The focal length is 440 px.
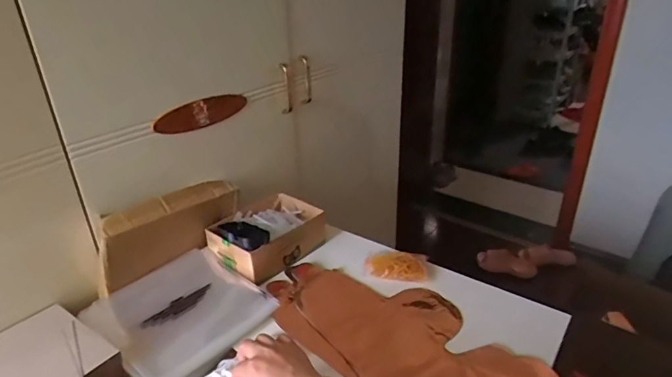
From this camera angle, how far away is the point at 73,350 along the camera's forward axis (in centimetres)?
56.5

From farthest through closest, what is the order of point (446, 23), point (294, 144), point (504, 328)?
point (446, 23) → point (294, 144) → point (504, 328)

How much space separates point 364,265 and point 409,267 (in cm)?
8.1

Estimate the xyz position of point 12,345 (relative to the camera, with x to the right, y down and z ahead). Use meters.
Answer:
(-0.425, 0.207, 0.578)

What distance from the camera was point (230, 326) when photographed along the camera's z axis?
0.652 metres

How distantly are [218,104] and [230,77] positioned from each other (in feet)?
0.463

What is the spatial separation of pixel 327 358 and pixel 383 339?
101 mm

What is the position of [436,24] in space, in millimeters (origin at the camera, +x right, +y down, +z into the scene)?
(459, -751, 2013)

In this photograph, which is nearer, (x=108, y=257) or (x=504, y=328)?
(x=108, y=257)

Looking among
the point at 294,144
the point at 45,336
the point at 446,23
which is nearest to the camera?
the point at 45,336

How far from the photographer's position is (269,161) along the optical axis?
0.965 m

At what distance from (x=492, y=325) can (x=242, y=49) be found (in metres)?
0.683

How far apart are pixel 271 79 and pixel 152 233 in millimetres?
384

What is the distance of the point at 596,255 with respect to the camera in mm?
2310

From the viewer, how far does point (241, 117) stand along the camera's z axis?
35.98 inches

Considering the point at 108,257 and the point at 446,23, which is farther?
the point at 446,23

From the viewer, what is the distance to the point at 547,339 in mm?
686

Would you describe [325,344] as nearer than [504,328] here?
Yes

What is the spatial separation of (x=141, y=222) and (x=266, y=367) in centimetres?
32.1

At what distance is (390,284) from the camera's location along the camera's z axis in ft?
2.403

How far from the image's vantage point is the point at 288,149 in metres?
0.968

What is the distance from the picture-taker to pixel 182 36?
2.826 feet

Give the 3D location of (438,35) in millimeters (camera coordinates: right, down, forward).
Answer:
(474, -708, 2037)
